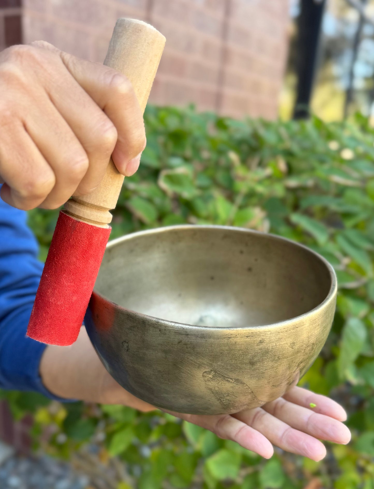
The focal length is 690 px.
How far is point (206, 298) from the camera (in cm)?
52.6
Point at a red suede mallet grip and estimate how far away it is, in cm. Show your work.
Position in the image: (93, 207)
Edges: (49, 343), (145, 23)
Size in the image = √((145 − 49)² + (343 − 23)²) = 334 px
Physical size ≈ 18.6 cm
Distance from the camera = focal length × physical size ÷ size in the image = 690 × 18.6 ÷ 334 = 38.4 cm
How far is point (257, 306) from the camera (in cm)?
50.8
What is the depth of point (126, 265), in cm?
47.6
